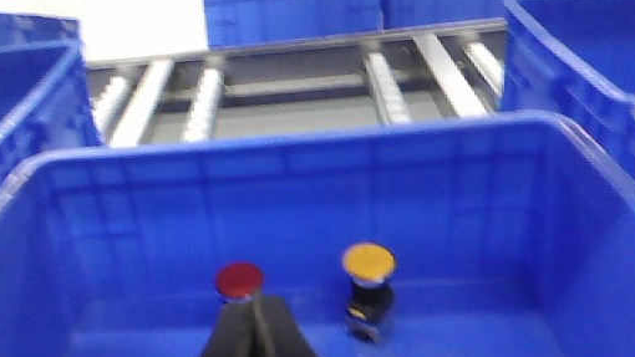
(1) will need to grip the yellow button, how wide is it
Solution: 1.6 in
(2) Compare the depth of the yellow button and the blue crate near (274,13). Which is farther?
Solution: The blue crate
